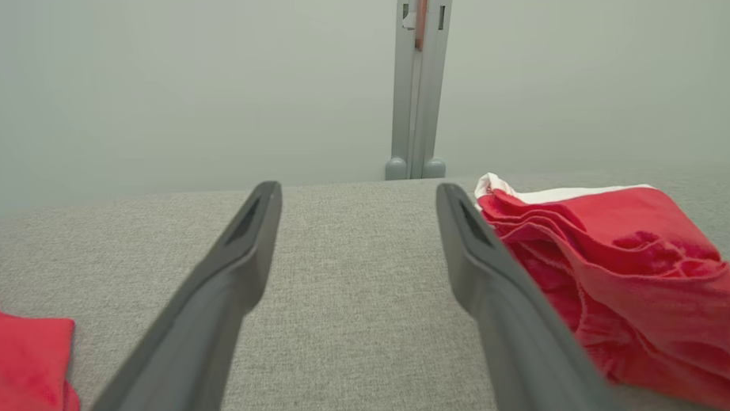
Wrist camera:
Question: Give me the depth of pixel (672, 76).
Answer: Roughly 665 millimeters.

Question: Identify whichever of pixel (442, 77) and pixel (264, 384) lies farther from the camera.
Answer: Pixel (442, 77).

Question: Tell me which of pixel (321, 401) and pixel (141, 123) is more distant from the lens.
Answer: Pixel (141, 123).

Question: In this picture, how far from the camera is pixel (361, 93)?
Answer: Roughly 629 millimeters.

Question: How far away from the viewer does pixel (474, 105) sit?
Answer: Roughly 656 millimeters.

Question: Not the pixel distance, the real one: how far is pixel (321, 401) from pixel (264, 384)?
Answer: Roughly 31 millimeters.

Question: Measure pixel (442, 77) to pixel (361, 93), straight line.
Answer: Roughly 135 millimeters.

